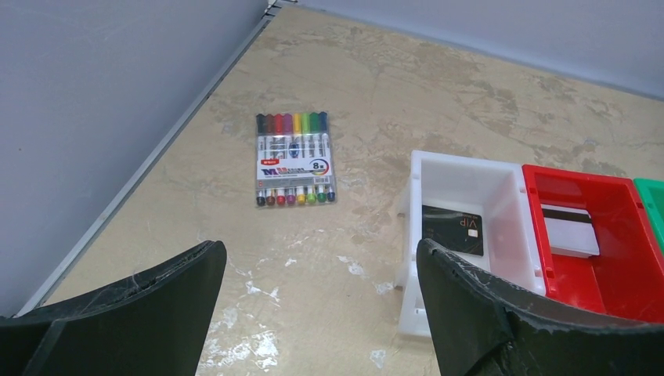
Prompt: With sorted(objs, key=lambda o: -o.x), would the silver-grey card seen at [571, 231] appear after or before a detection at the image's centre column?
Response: Before.

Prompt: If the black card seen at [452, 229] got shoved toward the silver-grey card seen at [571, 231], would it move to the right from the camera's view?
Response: Yes.

